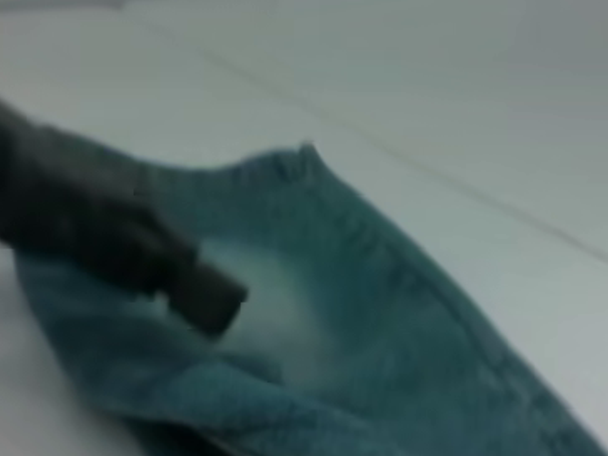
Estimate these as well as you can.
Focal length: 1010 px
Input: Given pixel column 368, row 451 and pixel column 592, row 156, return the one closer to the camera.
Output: pixel column 368, row 451
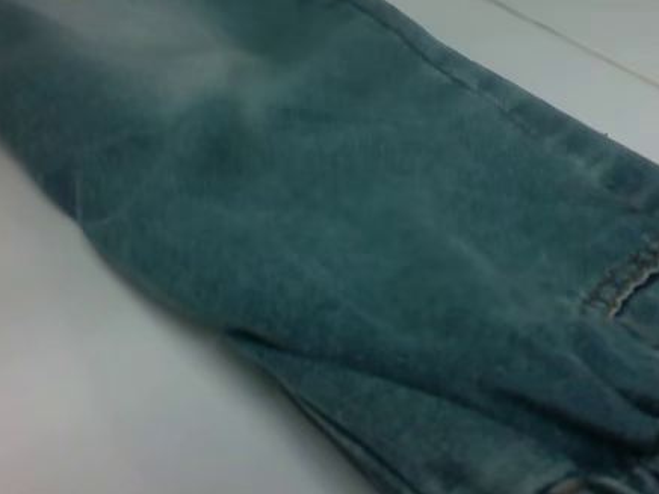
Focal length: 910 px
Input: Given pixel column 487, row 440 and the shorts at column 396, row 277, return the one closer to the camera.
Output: pixel column 487, row 440
